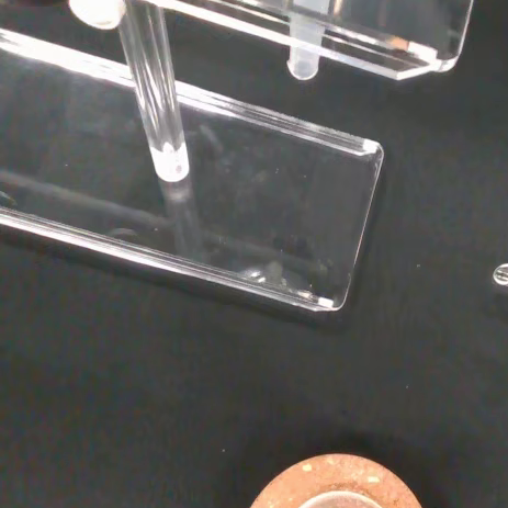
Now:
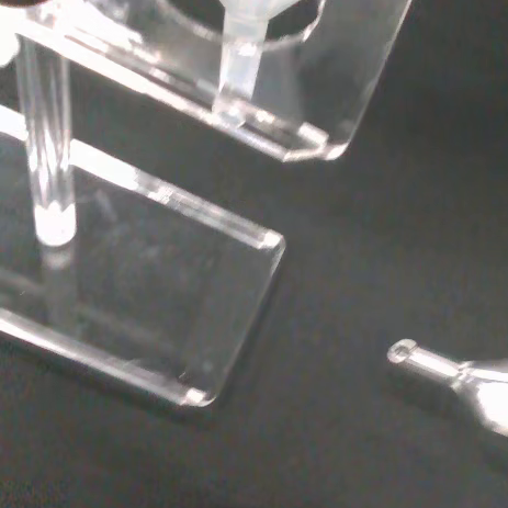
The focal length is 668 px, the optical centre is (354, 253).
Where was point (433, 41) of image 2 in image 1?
out of view
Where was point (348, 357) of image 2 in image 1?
[451, 284]
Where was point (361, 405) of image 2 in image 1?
[468, 331]
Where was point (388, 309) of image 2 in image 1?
[489, 232]
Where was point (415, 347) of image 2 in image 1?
out of view
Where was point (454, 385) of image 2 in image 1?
out of view
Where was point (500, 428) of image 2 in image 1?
out of view
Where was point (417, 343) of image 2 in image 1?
out of view
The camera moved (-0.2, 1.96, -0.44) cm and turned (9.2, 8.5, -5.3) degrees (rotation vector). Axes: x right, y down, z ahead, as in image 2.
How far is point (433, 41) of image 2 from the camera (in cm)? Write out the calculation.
Same point in image 1: out of view, so can't triangulate
Estimated depth: about 46.6 cm
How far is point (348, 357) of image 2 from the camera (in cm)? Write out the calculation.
Same point in image 1: (451, 284)
Lens distortion: small
Without the rotation = (451, 284) rotated by (-9.2, -8.5, 5.3) degrees = (344, 397)
Parallax in y = 397 - 357 = 40 px
Pixels from centre = 397 - 253 = 144 px
Depth = (focal length * move down - pixels from centre * move ahead) / parallax = (668 * 1.96 - 144 * (-0.44)) / 40 = (1309.28 - (-63.36)) / 40 = 1372.64 / 40 = 34.3 cm
